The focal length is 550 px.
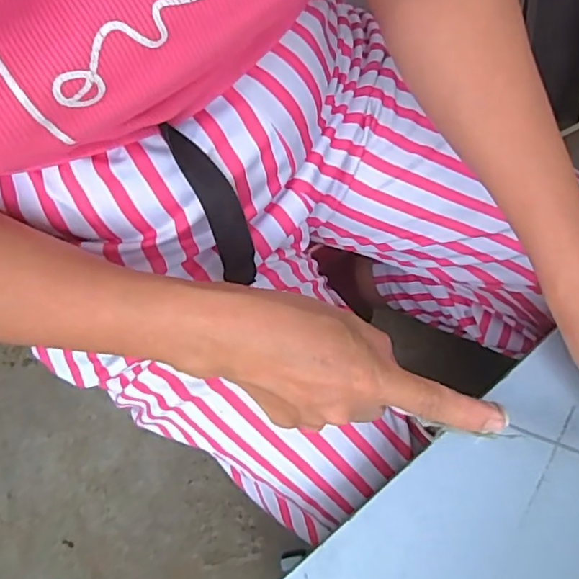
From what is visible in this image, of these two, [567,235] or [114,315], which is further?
[567,235]

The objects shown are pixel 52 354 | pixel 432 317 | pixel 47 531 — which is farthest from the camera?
pixel 47 531

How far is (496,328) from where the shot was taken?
50.3cm

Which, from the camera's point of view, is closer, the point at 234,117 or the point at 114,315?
the point at 114,315

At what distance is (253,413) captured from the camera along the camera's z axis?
39.0cm

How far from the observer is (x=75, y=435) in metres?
0.923

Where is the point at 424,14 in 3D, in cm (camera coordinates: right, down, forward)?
(7.2, -14.7, 28.1)

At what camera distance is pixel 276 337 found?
27.3cm

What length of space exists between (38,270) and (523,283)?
1.178 feet

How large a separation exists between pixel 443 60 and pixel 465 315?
0.289m

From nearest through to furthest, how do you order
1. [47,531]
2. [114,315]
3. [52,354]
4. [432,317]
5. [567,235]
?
[114,315] < [567,235] < [52,354] < [432,317] < [47,531]

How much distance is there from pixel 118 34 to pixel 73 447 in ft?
2.795

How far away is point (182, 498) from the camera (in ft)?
2.985

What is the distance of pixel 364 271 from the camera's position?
58.9 centimetres

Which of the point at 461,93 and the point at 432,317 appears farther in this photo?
the point at 432,317

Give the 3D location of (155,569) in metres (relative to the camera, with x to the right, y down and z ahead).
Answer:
(-0.204, 0.433, 0.900)

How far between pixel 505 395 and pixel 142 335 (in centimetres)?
22.1

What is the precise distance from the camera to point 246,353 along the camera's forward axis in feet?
0.887

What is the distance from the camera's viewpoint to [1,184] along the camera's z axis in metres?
0.307

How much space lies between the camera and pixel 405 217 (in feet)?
1.378

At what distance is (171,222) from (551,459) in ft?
0.879

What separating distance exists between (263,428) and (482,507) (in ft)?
0.497

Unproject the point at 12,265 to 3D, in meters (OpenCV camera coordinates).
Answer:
(-0.130, -0.012, 0.270)
